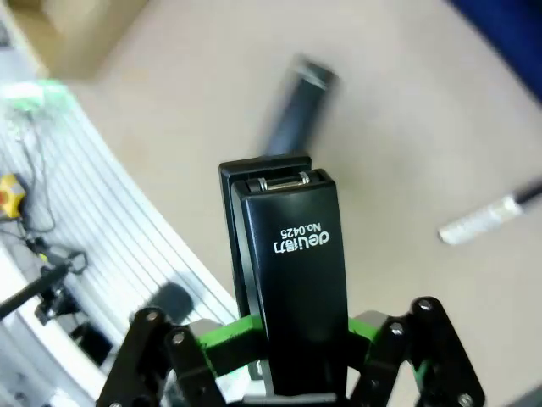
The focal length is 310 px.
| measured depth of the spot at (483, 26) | 19.0 centimetres |
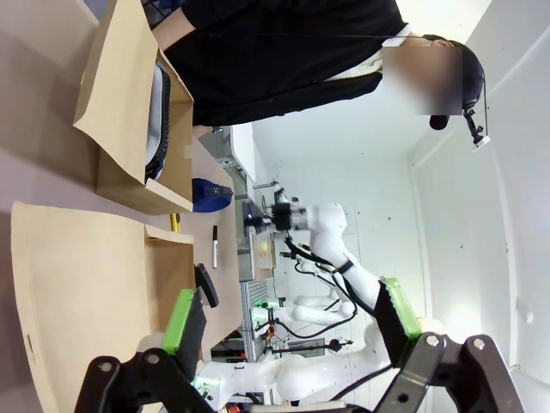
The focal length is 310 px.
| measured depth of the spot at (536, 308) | 133.1 centimetres |
